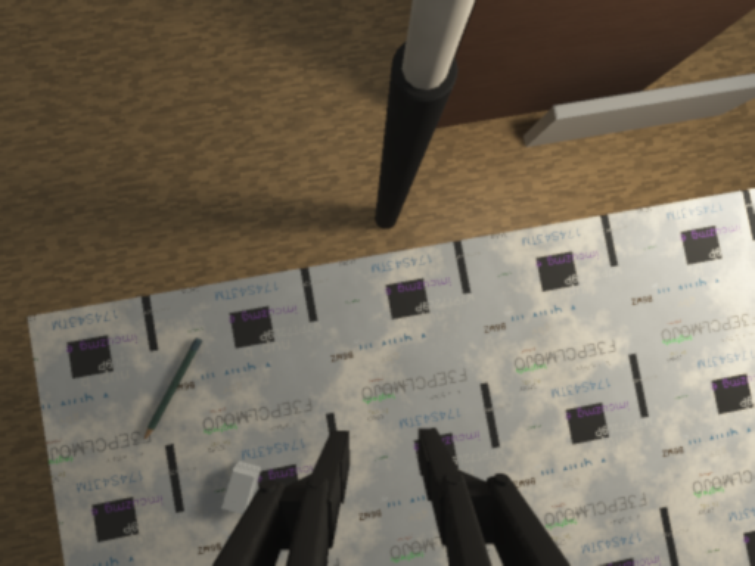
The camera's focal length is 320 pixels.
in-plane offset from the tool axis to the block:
6.8 in left, then 7.2 in down.
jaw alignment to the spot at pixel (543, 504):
8.7 in right, then 9.0 in down.
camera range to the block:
15.6 in.
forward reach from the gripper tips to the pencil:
10.6 in.
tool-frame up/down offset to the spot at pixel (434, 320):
0.8 in up.
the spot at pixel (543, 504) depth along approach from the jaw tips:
11.5 in.
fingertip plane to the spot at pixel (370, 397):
11.3 in.
